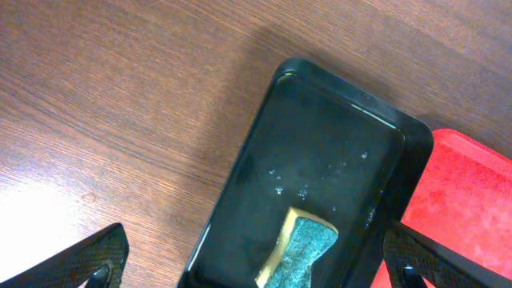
Along the approach direction, how far is the black tray seen at [337, 147] past the fingertips? A rough figure will do.
20 centimetres.
In which lateral direction, left or right, does the black tray seen at [337, 147] sit relative to the gripper?
Right.
